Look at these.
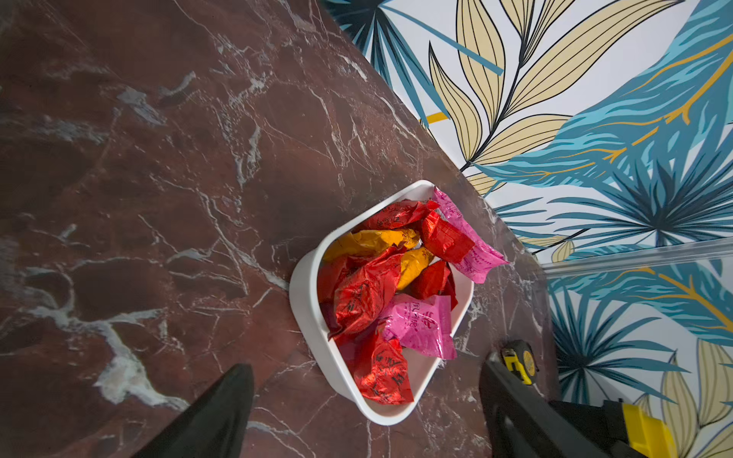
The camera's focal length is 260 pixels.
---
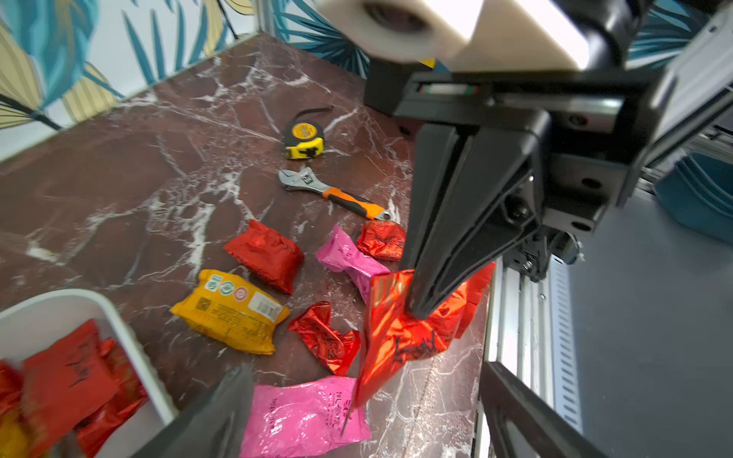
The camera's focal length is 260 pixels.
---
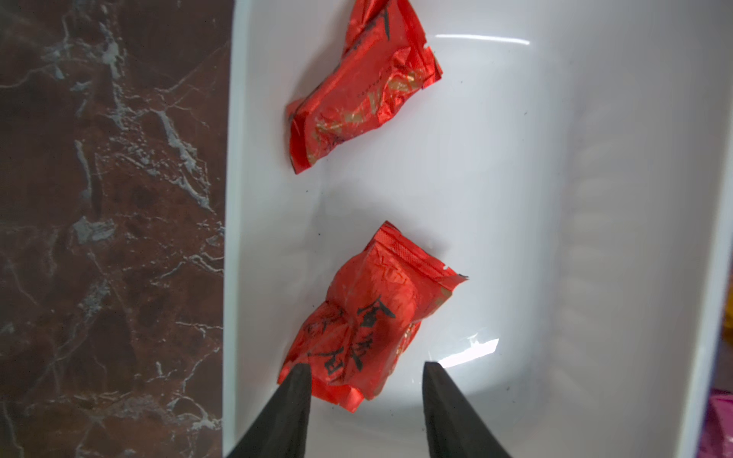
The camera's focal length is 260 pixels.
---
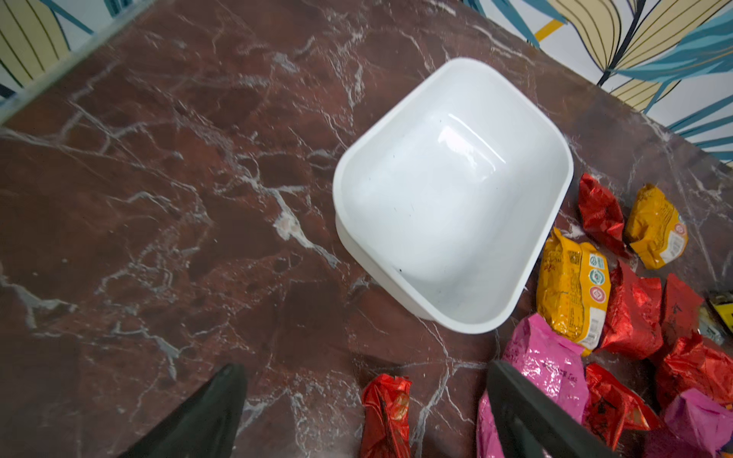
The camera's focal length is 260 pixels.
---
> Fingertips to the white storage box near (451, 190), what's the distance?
231 mm
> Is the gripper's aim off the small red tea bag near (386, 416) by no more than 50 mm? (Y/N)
N
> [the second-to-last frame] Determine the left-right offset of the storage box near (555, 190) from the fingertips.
102 mm right
